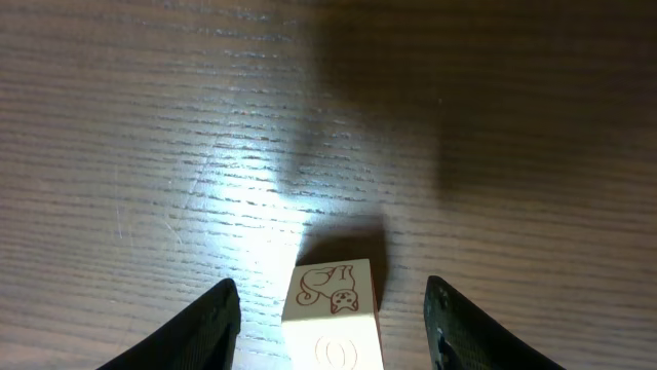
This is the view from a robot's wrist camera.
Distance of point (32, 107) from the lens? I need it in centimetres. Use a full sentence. Point (32, 107) appears at a camera distance of 11 cm.
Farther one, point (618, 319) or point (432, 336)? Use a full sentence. Between point (618, 319) and point (432, 336), the object deeper in the scene is point (618, 319).
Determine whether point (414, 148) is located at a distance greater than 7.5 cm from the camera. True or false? true
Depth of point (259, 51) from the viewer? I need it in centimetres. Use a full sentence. Relative to the camera, point (259, 51) sits at a depth of 10 cm.
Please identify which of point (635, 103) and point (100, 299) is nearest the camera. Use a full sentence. Looking at point (635, 103) and point (100, 299), what sits nearer the lens is point (635, 103).
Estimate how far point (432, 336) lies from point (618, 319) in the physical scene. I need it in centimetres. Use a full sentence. Point (618, 319) and point (432, 336) are 10 cm apart.
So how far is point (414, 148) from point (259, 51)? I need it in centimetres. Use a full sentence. The Euclidean distance from point (414, 148) to point (259, 51) measures 6 cm.
